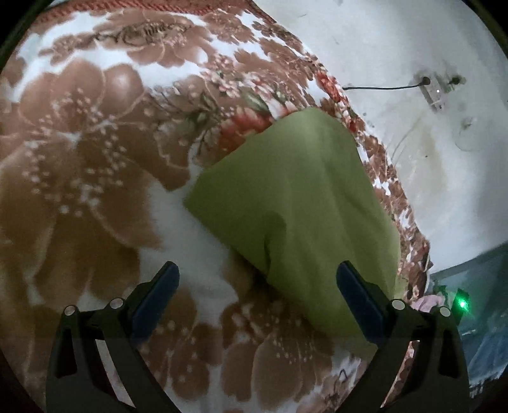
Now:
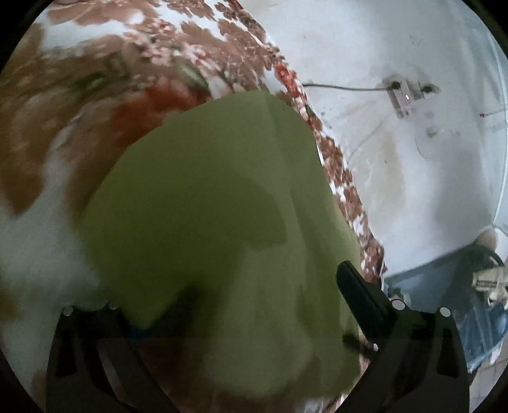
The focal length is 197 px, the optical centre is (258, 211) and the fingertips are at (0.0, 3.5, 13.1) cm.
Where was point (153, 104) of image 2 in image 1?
[239, 128]
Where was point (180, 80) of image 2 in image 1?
[250, 107]
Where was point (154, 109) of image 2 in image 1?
[240, 132]
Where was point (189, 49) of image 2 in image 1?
[247, 78]
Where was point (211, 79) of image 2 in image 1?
[269, 102]
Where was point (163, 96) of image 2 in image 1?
[243, 121]
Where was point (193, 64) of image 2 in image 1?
[254, 91]
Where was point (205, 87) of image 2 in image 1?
[267, 109]
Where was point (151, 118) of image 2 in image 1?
[240, 137]
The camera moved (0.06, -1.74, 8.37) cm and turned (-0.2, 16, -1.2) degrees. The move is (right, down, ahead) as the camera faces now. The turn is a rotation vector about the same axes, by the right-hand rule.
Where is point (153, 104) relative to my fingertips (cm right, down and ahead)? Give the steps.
Same point in image 1: (239, 128)
Lens distortion: too large to triangulate
Estimated depth ≈ 11.7 cm
Right of the camera ≈ -7.9 cm
Down from the camera ≈ -8.0 cm
From the fingertips = (right, down, depth) - fingertips = (-7.9, -8.0, 11.7) - (0.0, 3.5, 13.1) = (-7.9, -11.5, -1.4) cm
Would the fingertips close on that exact spot? no
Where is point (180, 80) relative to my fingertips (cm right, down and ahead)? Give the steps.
Same point in image 1: (250, 107)
Lens distortion: too large to triangulate
Estimated depth ≈ 15.1 cm
Right of the camera ≈ -7.6 cm
Down from the camera ≈ -12.9 cm
From the fingertips = (right, down, depth) - fingertips = (-7.6, -12.9, 15.1) - (0.0, 3.5, 13.1) = (-7.6, -16.4, 2.0) cm
Would the fingertips close on that exact spot? no
